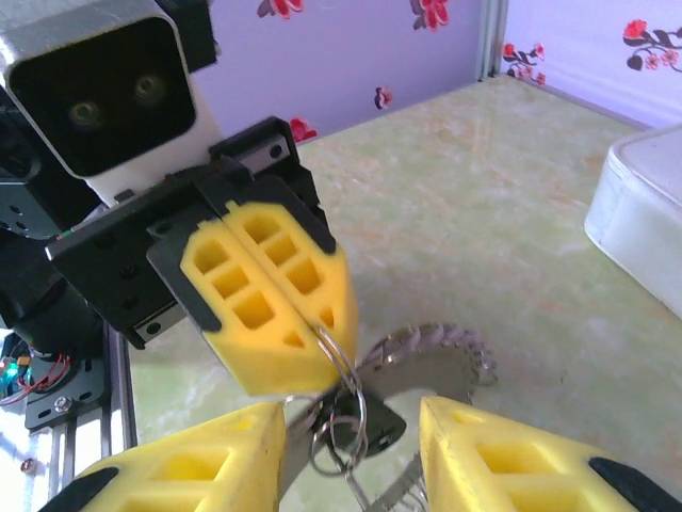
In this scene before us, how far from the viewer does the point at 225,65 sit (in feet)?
2.09

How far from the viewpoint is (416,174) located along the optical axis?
22.30 inches

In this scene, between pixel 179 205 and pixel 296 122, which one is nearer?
pixel 179 205

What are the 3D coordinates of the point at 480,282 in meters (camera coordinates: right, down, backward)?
(0.137, 0.025, -0.416)

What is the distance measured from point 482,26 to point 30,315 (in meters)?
0.83

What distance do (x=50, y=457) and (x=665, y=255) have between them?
0.54 meters

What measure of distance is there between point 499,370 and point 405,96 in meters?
0.61

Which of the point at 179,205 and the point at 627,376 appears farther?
the point at 627,376

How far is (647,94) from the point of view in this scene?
0.57m

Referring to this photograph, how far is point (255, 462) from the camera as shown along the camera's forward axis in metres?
0.07

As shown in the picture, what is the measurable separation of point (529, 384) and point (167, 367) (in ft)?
1.06

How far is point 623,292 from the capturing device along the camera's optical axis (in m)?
0.38

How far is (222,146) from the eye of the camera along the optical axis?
166mm

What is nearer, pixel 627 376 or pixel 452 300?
pixel 627 376

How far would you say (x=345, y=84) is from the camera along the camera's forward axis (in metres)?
0.74

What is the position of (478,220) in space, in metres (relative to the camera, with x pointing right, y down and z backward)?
(0.157, -0.042, -0.483)

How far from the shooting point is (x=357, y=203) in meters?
0.54
